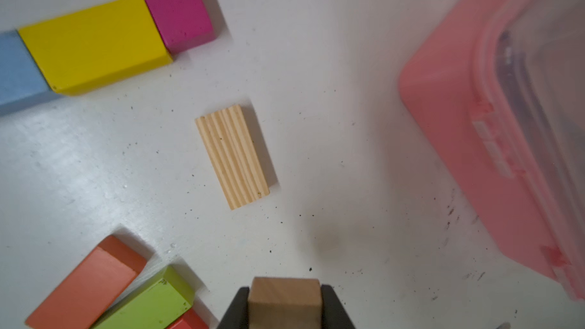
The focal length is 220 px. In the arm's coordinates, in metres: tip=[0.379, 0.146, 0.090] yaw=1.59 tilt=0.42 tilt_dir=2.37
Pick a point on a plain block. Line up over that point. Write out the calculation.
Plain block: pixel (285, 322)
Going straight down, the gripper lands at: (283, 300)
Gap right in the picture: about -0.004 m
Gap up in the picture: about 0.002 m
Picture right, in the arm's axes = (cos(yaw), sin(yaw)) = (cos(1.59), sin(1.59)) = (-0.019, 1.000)
Picture up, in the arm's axes = (-sin(yaw), cos(yaw)) = (-1.000, -0.019)
Move = gap right * picture right + gap up * picture up = -0.004 * (-0.019, 1.000) + 0.002 * (-1.000, -0.019) = (-0.002, -0.004) m
Target = tip + move = (0.379, 0.146) + (-0.002, -0.004) = (0.377, 0.142) m
Length of the move = sqrt((-0.002)^2 + (-0.004)^2) = 0.004 m
Already lined up (within 0.02 m)? 0.004 < 0.02, so yes
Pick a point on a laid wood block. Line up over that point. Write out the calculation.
Laid wood block: pixel (233, 157)
Going straight down, the gripper lands at: (283, 300)
Gap right in the picture: about -0.014 m
Gap up in the picture: about 0.053 m
Picture right, in the arm's axes = (cos(yaw), sin(yaw)) = (cos(1.59), sin(1.59)) = (-0.019, 1.000)
Picture up, in the arm's axes = (-sin(yaw), cos(yaw)) = (-1.000, -0.019)
Move = gap right * picture right + gap up * picture up = -0.014 * (-0.019, 1.000) + 0.053 * (-1.000, -0.019) = (-0.053, -0.015) m
Target = tip + move = (0.379, 0.146) + (-0.053, -0.015) = (0.326, 0.131) m
Length of the move = sqrt((-0.053)^2 + (-0.015)^2) = 0.055 m
Already lined up (within 0.02 m)? 0.055 >= 0.02, so no
